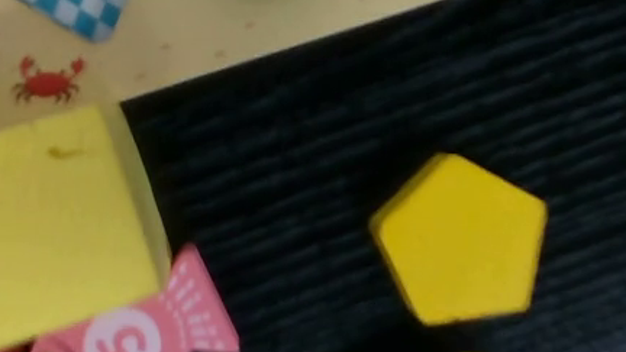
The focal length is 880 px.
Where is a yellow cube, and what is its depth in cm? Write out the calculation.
Position in the image: (28, 225)
Edges: (5, 129), (73, 323)
Span in pixels = √((73 - 5)² + (323 - 129)²) = 206 px
Physical span ≈ 3.4 cm
Depth = focal length × physical span / span in pixels = 880 × 3.4 / 206 = 14.5 cm
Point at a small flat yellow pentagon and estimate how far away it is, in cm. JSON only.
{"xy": [460, 239], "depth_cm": 17.9}
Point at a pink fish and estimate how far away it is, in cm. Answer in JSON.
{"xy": [131, 341], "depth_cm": 17.4}
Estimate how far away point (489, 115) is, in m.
0.191
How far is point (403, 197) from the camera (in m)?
0.179
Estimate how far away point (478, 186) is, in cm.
17.9
